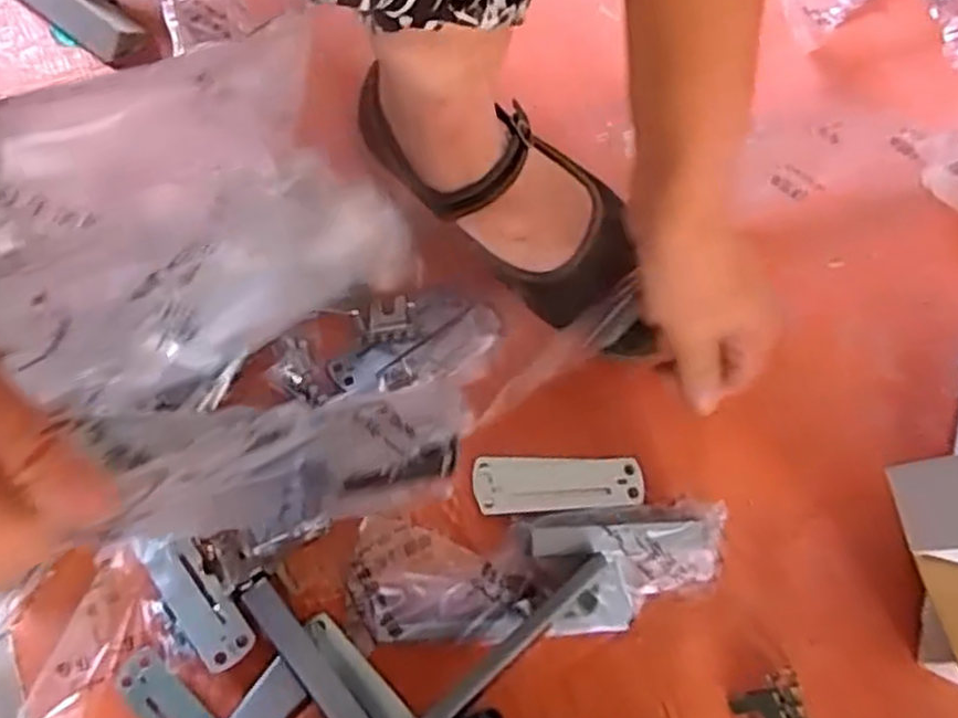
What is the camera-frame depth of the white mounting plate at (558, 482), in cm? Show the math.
Edges: (471, 486), (645, 486)
True size parallel to the image plane: about 10.1 cm
Size in the image = 645 - 471 = 174 px
Focal length: about 790 px
Depth = focal length * true size / size in the image = 790 * 10.1 / 174 = 45.9 cm
